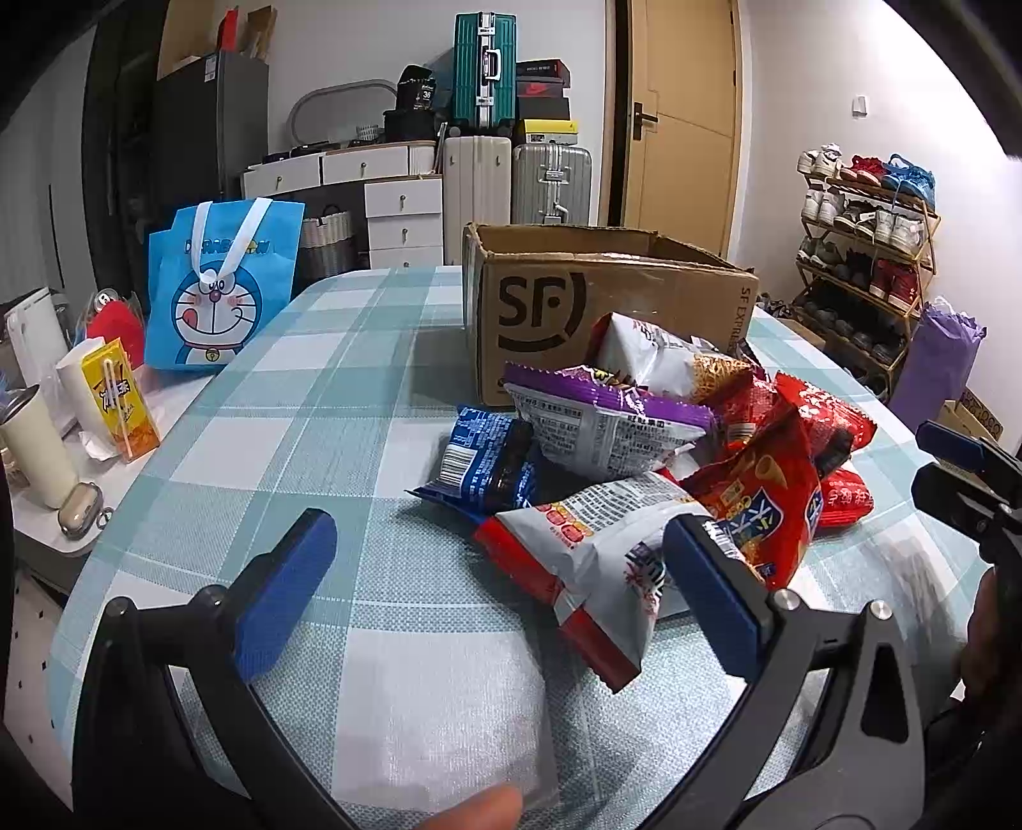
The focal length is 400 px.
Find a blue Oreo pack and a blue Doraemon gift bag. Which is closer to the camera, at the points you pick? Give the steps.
Blue Oreo pack: pixel (487, 474), depth ≈ 23.2 cm
Blue Doraemon gift bag: pixel (221, 269), depth ≈ 53.1 cm
Comparison: 23.2 < 53.1
Answer: blue Oreo pack
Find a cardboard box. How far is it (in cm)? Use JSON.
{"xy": [537, 283], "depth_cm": 28.0}
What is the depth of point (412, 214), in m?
2.09
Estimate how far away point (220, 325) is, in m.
0.59
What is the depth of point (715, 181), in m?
2.49
